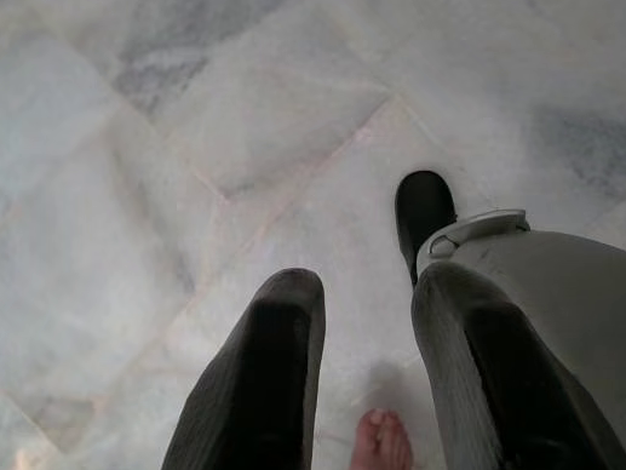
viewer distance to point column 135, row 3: 678 millimetres
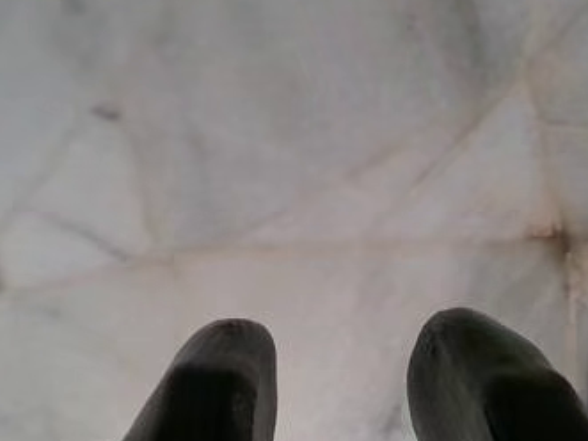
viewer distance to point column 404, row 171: 669 millimetres
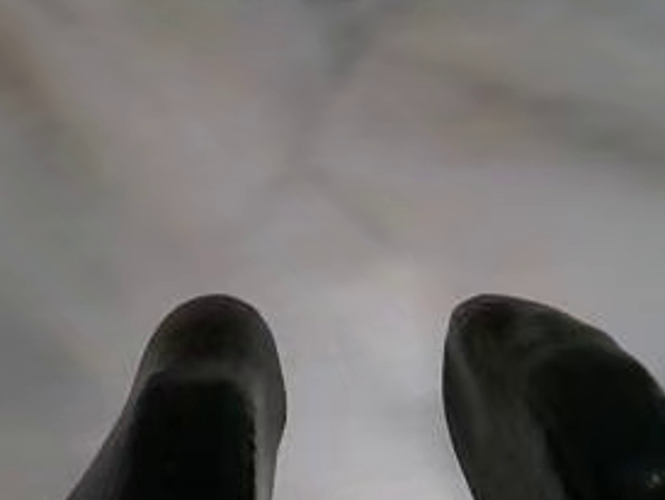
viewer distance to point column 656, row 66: 748 millimetres
